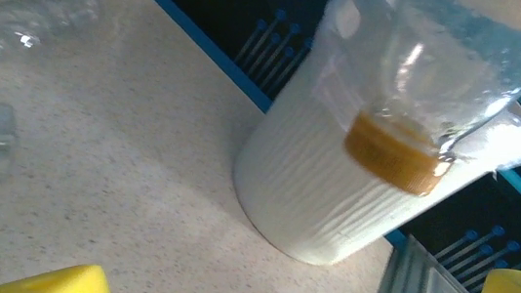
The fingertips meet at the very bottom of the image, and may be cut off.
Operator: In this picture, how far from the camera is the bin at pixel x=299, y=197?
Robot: about 436 mm
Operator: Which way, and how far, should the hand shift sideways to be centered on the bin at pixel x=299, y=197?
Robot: right: 5 mm
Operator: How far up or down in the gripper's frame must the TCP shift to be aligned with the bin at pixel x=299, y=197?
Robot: down: 176 mm
